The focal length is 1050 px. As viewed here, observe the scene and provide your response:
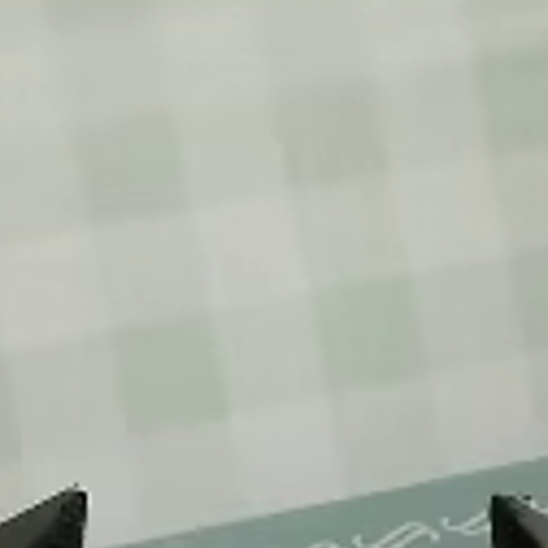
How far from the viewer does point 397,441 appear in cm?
39.8

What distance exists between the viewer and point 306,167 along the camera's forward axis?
40.9 cm

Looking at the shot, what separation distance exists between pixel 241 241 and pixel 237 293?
0.066 ft

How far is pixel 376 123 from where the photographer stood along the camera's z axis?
0.413 m

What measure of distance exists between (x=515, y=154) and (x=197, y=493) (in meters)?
0.181

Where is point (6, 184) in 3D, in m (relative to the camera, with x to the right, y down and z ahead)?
(-0.101, -0.033, 0.402)

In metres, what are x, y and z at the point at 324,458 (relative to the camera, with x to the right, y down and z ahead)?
(0.019, 0.071, 0.396)

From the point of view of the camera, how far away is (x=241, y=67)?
0.412m

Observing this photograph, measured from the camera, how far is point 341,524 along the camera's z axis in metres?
0.393

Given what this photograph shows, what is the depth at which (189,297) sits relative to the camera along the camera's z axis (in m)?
0.401

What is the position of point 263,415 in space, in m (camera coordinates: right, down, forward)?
(-0.004, 0.054, 0.397)

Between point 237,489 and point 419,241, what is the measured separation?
0.391 feet

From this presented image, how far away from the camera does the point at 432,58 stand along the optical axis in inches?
16.39

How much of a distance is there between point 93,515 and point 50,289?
0.285 ft

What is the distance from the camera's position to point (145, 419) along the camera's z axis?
0.394 meters

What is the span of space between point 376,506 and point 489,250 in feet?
0.359

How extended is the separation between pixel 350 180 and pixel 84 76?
109 mm

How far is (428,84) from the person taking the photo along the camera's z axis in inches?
16.34
